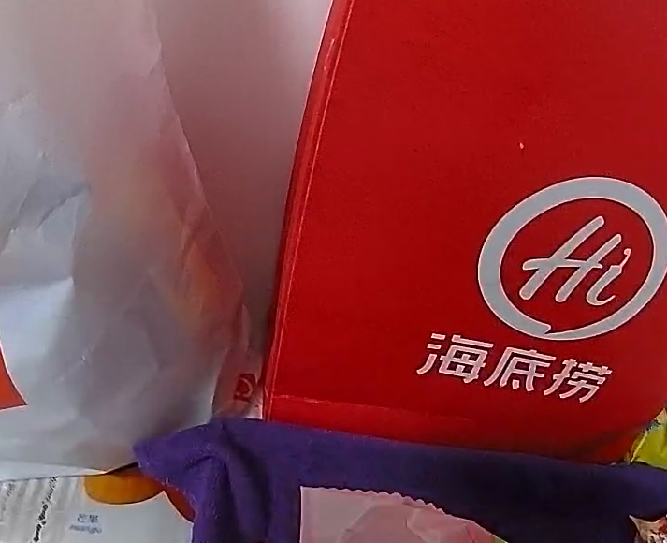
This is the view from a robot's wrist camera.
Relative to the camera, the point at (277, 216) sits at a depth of 0.332 meters.
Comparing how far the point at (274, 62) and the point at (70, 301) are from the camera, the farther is the point at (274, 62).
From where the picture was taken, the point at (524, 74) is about 0.172 meters away.
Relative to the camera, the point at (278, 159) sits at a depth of 0.312 meters.
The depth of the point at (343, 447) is 0.269 meters.
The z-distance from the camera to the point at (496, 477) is 0.279 meters.
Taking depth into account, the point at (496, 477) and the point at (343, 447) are 0.084 meters apart.
